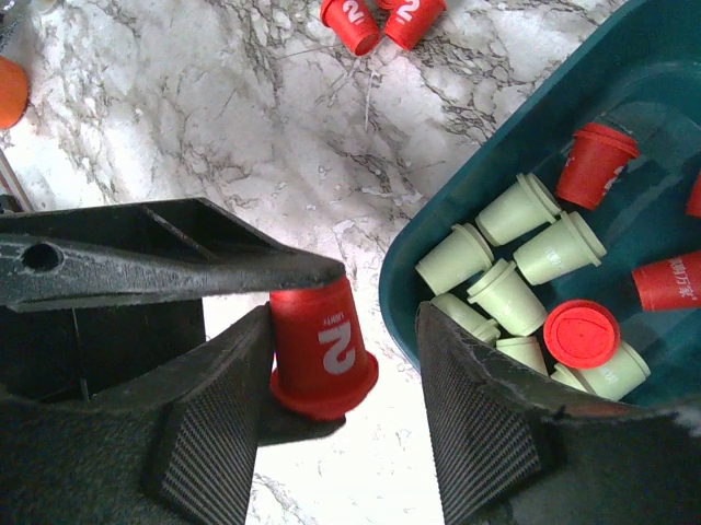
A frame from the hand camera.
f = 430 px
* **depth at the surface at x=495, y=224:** 261 millimetres
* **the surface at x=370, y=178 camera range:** 327 millimetres
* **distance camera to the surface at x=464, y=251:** 261 millimetres
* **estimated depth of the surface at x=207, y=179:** 388 millimetres
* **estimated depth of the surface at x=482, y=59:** 298 millimetres
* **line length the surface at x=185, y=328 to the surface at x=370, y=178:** 194 millimetres
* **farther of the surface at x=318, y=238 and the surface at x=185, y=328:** the surface at x=318, y=238
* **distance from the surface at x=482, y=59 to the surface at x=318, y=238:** 176 millimetres
